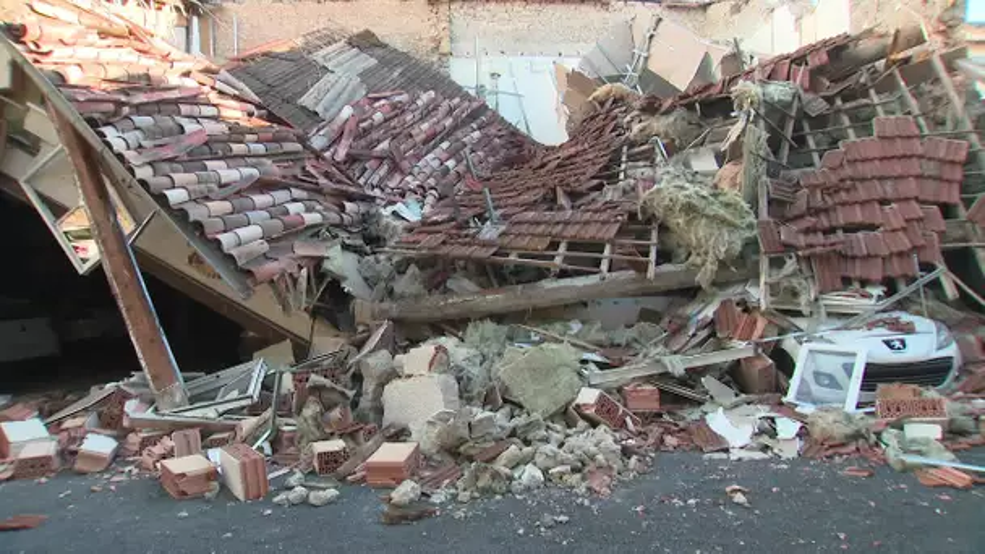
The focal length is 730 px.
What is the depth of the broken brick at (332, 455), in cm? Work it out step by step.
Edges: (311, 453), (349, 453)
Actual size ≈ 28.6 cm
Size in the image = 349 - 311 = 38 px
Depth = focal length · actual size / size in the image = 730 · 28.6 / 38 = 549.4 cm
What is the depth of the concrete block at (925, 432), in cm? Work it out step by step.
Edges: (903, 429), (942, 432)
Actual size ≈ 28.4 cm
Size in the image = √((942 - 903)² + (432 - 429)²) = 39 px
Depth = focal length · actual size / size in the image = 730 · 28.4 / 39 = 531.6 cm
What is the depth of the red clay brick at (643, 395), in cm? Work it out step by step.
Edges: (621, 394), (660, 394)
Actual size ≈ 33.3 cm
Size in the image = 660 - 621 = 39 px
Depth = focal length · actual size / size in the image = 730 · 33.3 / 39 = 623.3 cm
